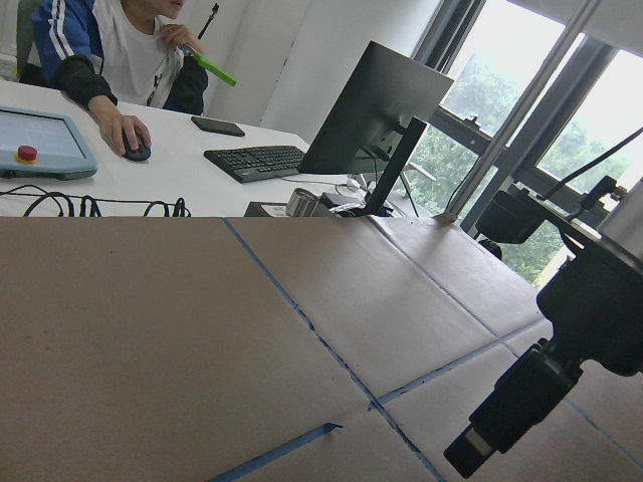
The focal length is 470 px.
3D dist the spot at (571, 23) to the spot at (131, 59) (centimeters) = 124
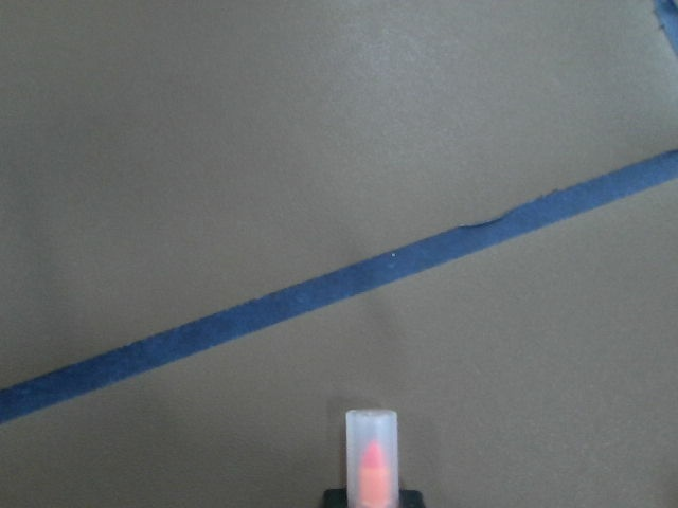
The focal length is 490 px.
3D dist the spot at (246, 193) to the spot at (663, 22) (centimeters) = 17
